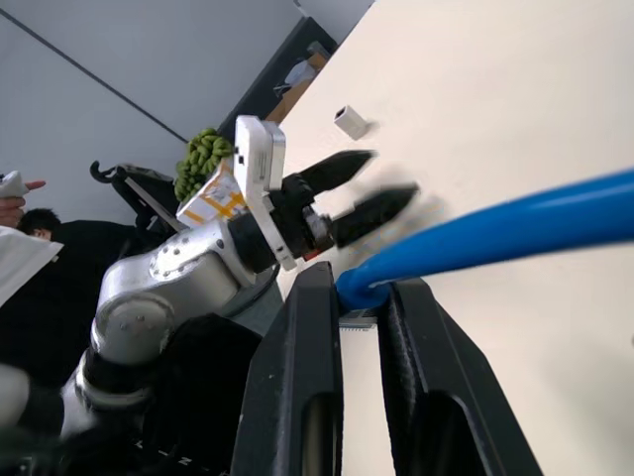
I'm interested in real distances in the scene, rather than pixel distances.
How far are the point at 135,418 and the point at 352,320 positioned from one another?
1.089 ft

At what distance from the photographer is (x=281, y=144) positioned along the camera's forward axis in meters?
0.251

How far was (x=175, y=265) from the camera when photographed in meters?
0.276

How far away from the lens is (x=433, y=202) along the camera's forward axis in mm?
283

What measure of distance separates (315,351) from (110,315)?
248mm

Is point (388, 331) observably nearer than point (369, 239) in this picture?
Yes

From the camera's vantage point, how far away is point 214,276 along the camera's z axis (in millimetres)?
282

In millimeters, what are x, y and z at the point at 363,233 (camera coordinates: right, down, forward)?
(37, -3, 286)

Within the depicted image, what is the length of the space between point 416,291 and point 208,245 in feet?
0.726

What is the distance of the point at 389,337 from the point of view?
0.244ft

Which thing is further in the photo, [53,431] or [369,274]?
[53,431]

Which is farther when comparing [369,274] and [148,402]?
[148,402]

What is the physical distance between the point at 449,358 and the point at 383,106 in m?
0.403

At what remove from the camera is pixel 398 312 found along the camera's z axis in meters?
0.073

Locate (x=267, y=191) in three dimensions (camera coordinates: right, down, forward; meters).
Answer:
(-0.029, -0.031, 0.263)

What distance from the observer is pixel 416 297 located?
0.075 metres

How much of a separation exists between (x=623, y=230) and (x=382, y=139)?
37.0 cm

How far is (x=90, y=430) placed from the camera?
319 mm

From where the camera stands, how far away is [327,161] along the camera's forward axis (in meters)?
0.318

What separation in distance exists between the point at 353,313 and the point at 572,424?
13.5cm

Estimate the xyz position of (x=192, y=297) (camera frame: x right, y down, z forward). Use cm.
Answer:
(-8.6, 4.3, 28.1)
